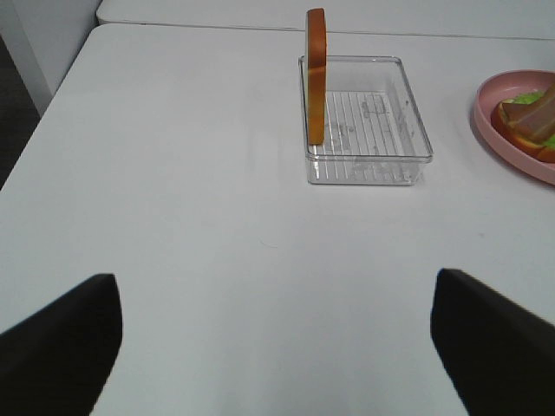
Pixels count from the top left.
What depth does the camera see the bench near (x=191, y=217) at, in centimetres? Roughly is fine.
44 centimetres
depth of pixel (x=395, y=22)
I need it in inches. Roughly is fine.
28 inches
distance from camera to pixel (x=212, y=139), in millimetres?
521 millimetres
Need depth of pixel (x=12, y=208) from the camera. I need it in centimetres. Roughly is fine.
44 centimetres
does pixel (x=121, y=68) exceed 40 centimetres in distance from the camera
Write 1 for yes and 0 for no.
1
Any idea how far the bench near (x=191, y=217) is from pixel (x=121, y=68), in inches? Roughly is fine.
12 inches
